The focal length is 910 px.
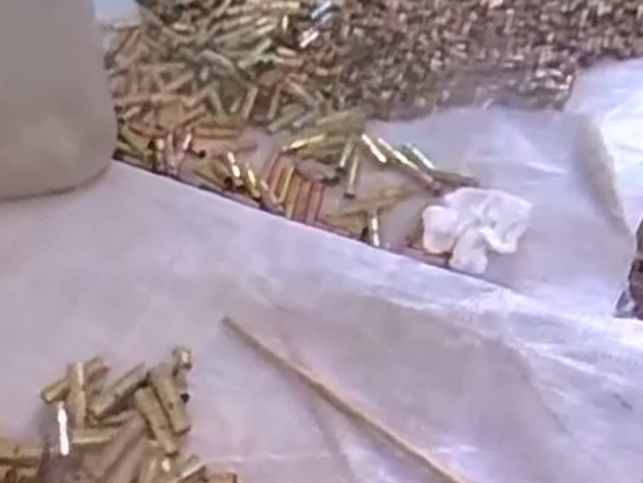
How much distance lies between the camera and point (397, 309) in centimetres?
54.9

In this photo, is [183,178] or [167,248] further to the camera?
[183,178]

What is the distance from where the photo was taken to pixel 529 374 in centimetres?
50.3

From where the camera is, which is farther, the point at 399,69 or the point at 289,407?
the point at 399,69

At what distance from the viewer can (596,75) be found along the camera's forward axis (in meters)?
0.816

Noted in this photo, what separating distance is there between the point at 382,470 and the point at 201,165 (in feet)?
1.094

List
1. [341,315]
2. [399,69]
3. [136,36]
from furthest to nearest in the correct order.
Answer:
[136,36] → [399,69] → [341,315]

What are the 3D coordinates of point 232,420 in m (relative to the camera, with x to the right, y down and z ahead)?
(-0.050, 0.101, 0.518)

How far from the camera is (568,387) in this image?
0.493 m

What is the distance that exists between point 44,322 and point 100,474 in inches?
5.73

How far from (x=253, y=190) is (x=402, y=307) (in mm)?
199

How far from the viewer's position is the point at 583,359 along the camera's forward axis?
1.651 ft

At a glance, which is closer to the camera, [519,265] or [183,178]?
[519,265]

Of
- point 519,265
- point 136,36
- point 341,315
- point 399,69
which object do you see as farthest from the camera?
point 136,36

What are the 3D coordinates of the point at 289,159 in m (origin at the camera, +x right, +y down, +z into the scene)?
(-0.026, -0.066, 0.731)

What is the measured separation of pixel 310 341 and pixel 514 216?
0.602ft

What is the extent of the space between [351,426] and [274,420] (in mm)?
43

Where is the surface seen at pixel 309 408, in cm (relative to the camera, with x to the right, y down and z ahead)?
(-0.7, 9.3, 51.3)

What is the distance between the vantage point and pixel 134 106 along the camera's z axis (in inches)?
30.92

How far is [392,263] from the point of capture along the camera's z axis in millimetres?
589

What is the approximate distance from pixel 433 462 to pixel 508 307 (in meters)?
0.109

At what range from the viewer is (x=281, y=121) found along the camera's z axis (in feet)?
2.497

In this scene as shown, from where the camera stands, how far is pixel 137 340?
577 mm
